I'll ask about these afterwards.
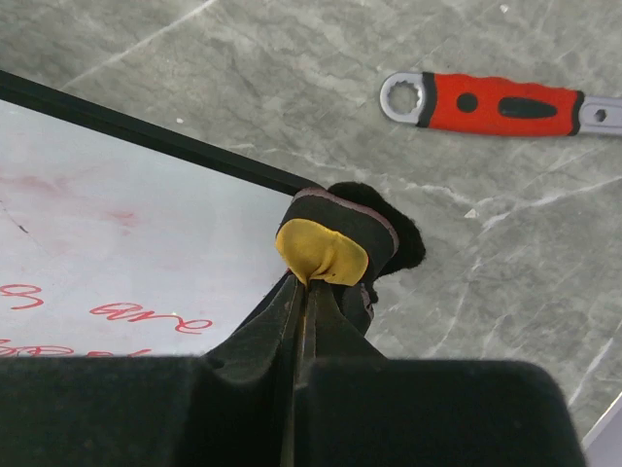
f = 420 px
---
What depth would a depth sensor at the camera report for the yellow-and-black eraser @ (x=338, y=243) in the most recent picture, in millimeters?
Around 136 millimetres.

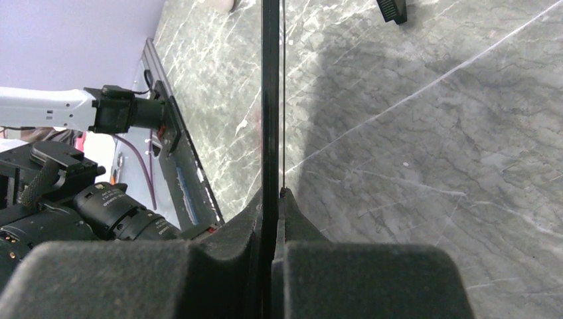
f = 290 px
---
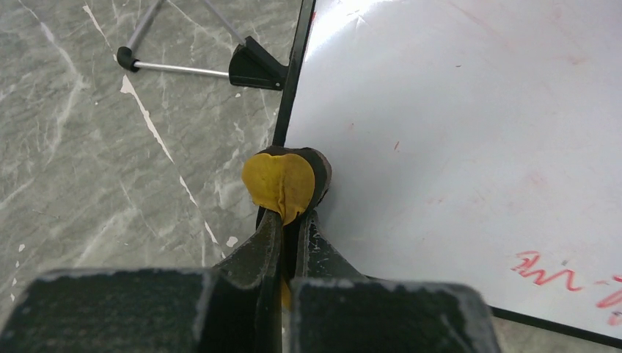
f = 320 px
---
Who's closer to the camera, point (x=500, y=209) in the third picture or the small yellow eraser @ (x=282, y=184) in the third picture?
Closer: the small yellow eraser @ (x=282, y=184) in the third picture

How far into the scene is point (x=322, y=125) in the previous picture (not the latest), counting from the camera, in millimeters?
About 296 millimetres from the camera.

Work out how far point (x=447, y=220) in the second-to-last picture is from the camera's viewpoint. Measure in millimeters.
Roughly 203 millimetres from the viewpoint.

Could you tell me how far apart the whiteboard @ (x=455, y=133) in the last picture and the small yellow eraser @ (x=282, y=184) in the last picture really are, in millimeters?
They're about 83 millimetres apart.

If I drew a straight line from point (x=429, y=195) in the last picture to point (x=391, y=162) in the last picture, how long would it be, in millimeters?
It comes to 24 millimetres.

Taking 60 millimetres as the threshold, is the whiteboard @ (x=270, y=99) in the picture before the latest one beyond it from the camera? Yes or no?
Yes.

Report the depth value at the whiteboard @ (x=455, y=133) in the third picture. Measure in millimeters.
Its depth is about 145 millimetres.

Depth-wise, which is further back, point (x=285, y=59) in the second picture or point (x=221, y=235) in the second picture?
Point (x=285, y=59) in the second picture is further.

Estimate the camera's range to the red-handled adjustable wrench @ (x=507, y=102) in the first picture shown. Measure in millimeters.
Roughly 261 millimetres from the viewpoint.

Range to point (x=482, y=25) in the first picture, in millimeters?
Roughly 267 millimetres.

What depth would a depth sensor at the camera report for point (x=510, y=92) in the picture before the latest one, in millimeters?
Around 181 millimetres.

